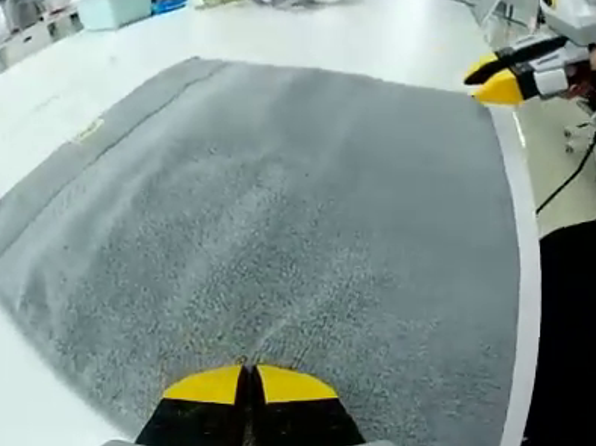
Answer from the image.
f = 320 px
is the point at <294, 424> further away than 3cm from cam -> yes
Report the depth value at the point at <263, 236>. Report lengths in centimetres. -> 16cm
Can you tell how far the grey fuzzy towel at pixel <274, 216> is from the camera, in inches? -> 7in
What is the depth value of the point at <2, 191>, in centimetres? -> 20cm
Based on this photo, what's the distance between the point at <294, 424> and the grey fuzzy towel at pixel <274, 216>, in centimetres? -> 11cm
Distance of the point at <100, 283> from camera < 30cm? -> yes
